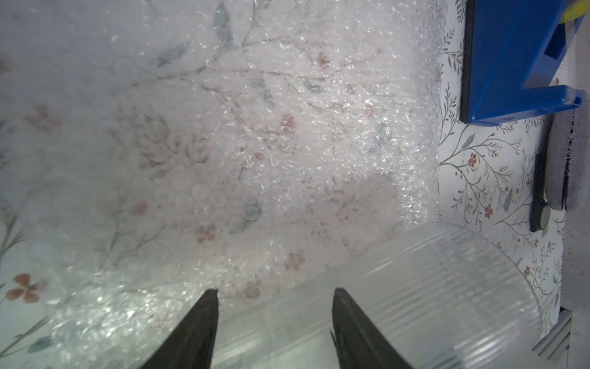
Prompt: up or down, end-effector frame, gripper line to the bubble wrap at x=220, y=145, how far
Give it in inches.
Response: 2.0 in up

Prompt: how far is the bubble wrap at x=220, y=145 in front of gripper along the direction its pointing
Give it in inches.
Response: around 2.3 in

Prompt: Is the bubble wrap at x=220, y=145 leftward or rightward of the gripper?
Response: left

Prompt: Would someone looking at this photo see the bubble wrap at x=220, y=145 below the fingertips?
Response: no

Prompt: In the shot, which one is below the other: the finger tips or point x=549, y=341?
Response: point x=549, y=341

